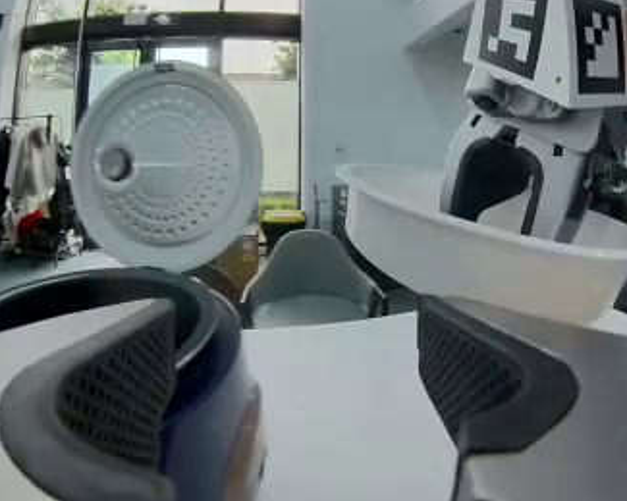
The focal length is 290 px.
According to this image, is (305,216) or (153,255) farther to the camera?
(305,216)

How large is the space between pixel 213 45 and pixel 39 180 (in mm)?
2840

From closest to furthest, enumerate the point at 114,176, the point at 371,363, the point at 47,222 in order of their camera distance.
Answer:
1. the point at 114,176
2. the point at 371,363
3. the point at 47,222

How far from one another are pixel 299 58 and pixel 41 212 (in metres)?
3.850

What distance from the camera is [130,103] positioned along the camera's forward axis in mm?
352

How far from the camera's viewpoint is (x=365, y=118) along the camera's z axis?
11.136 ft

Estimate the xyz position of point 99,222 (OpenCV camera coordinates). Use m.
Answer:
(-0.323, -0.025, 0.391)

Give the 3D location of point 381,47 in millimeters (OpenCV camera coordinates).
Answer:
(921, -2582, 3134)

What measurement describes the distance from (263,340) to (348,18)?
12.900 feet

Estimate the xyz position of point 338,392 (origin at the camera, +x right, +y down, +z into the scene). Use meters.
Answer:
(0.043, 0.247, 0.517)

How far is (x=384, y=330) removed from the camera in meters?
0.690

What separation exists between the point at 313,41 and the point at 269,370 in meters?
3.706

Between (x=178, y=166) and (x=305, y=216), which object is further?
(x=305, y=216)

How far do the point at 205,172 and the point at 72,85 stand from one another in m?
4.491

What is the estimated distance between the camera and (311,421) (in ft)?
1.480

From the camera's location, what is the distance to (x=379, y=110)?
3391 millimetres

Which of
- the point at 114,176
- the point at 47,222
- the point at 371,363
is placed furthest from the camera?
the point at 47,222

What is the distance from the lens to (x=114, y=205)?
0.391m

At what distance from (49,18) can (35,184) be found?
263.5cm

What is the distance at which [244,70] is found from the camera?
3.260m

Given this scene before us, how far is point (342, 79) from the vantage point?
10.517 ft

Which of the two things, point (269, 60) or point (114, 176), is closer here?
point (114, 176)

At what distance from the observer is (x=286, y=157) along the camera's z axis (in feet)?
12.079
